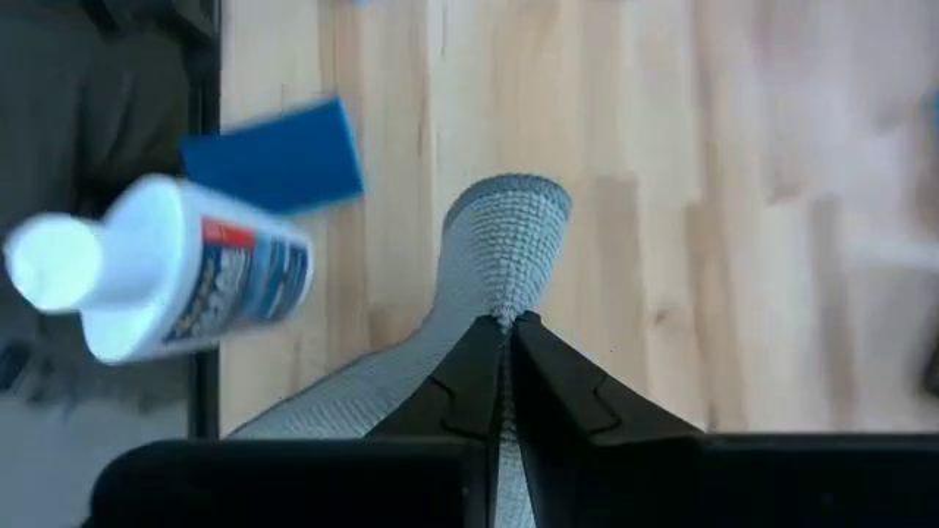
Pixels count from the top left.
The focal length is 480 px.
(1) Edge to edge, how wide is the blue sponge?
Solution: 2.4 in
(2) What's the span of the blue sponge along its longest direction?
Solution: 3.9 in
